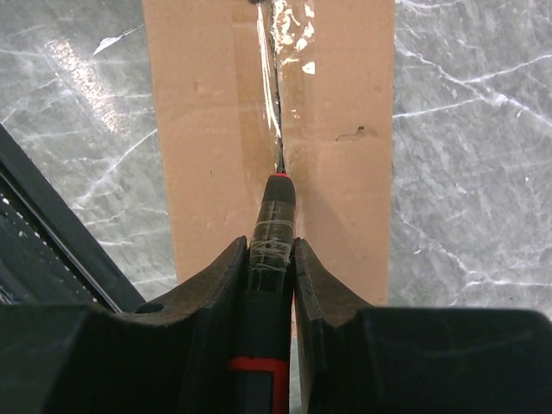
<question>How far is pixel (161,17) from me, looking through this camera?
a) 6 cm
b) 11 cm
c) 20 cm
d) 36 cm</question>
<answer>c) 20 cm</answer>
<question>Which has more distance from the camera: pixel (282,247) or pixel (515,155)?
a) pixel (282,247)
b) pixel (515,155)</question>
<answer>b) pixel (515,155)</answer>
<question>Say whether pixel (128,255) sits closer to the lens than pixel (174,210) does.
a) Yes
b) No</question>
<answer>b) No</answer>
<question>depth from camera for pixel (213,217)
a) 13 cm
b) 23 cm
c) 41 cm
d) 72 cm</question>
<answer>b) 23 cm</answer>
